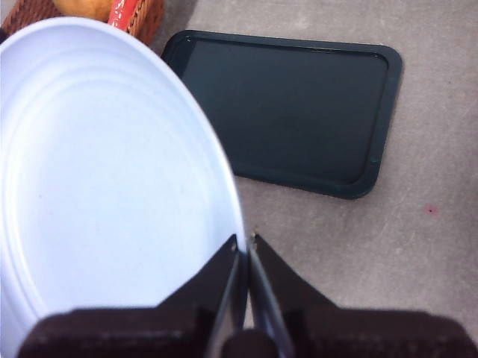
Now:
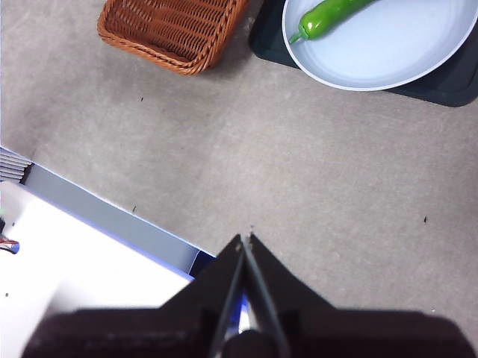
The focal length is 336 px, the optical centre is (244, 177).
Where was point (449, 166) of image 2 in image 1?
[360, 267]
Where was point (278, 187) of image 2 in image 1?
hidden
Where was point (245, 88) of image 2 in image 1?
hidden
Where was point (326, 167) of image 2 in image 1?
hidden
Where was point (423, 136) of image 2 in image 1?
[327, 232]
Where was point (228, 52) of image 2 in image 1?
hidden
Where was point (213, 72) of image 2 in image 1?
hidden
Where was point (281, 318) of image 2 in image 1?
on the gripper
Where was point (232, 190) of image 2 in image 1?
hidden
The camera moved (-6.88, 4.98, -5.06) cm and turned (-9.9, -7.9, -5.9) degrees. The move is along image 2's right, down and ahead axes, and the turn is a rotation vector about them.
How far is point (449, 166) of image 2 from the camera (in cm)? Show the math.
In image 1: (360, 267)
Lens distortion: small
Without the rotation = (360, 267) rotated by (9.9, 7.9, 5.9) degrees = (402, 224)
Shift in y = 224 - 166 = 58 px
Pixels from centre = 224 - 177 = 47 px
Depth = (focal length × move down - pixels from centre × move ahead) / shift = (336 × 4.98 - 47 × (-5.06)) / 58 = (1673.28 - (-237.82)) / 58 = 1911.1 / 58 = 32.9 cm
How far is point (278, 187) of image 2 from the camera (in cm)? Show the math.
In image 1: hidden, so can't triangulate
Depth by eye ≈ 38.9 cm
